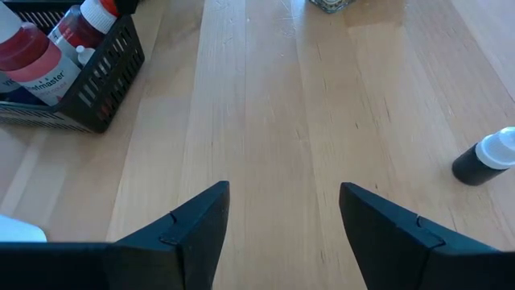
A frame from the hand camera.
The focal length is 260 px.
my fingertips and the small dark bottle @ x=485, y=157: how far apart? 113 millimetres
